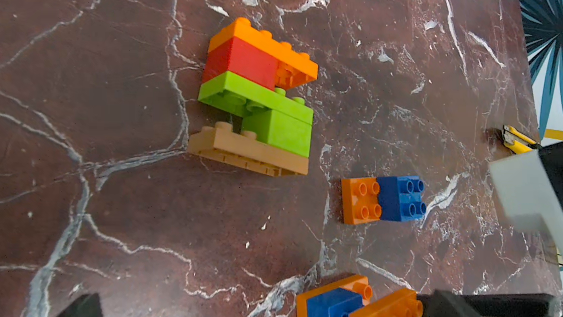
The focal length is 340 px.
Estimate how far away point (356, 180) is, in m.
0.26
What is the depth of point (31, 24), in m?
0.15
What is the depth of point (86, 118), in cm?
16.0
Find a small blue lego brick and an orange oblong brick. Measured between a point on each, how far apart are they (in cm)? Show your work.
Small blue lego brick: pixel (401, 190), depth ≈ 25.9 cm
Orange oblong brick: pixel (361, 188), depth ≈ 25.7 cm
Gap in the image plane ≈ 3.2 cm
Depth gap = 25.9 - 25.7 = 0.2 cm
Distance = √(gap in the image plane² + depth gap²) = √(3.2² + 0.2²) = 3.2 cm
